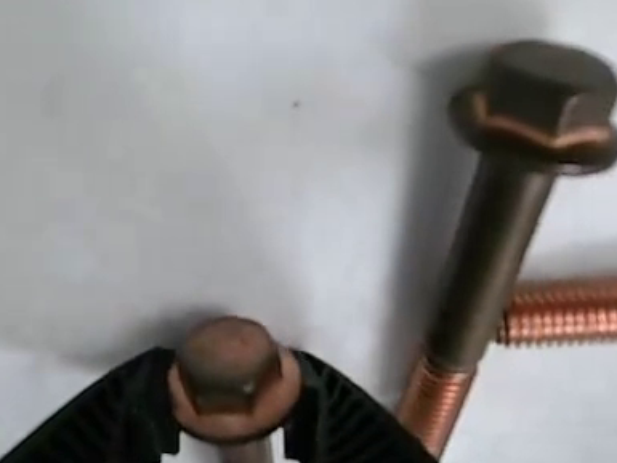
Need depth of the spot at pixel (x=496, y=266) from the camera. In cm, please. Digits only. 11.2
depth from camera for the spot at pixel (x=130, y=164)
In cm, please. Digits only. 10.6
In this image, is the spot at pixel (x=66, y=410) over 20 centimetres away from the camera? No.
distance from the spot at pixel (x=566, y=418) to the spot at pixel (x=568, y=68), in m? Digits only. 0.080
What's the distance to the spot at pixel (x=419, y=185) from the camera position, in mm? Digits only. 113
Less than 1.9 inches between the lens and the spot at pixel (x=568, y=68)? No.
